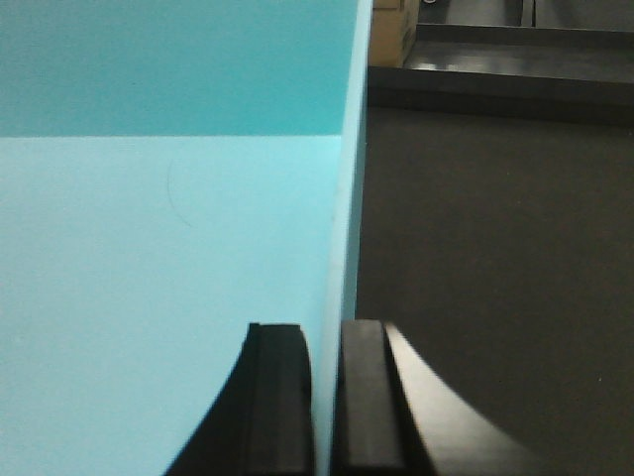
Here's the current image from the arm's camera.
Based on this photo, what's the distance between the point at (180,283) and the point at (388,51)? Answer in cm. Around 77.6 centimetres
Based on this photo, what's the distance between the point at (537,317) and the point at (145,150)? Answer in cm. Around 51.1 centimetres
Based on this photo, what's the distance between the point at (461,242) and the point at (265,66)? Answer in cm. Around 52.4 centimetres
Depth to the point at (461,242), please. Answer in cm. Around 70.3 centimetres
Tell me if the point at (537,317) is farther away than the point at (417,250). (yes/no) No
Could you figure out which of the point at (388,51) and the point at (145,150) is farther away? The point at (388,51)
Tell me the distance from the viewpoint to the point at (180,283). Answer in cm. Around 23.5 centimetres
